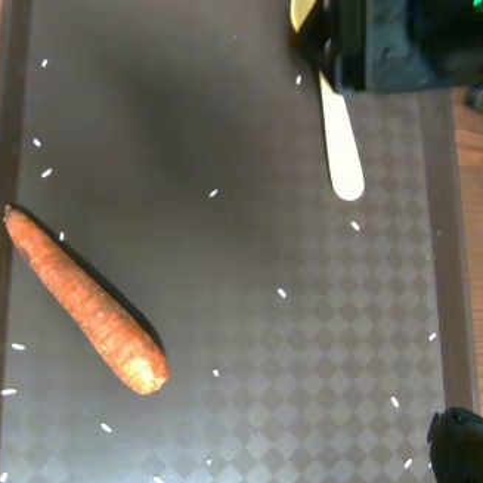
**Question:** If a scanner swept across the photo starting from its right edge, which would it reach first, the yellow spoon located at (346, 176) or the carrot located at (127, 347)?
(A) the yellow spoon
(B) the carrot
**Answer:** (A) the yellow spoon

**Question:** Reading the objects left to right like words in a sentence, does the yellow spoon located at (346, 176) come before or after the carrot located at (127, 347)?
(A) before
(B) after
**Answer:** (B) after

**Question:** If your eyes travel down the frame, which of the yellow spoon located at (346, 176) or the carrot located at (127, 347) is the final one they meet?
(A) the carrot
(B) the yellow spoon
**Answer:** (A) the carrot

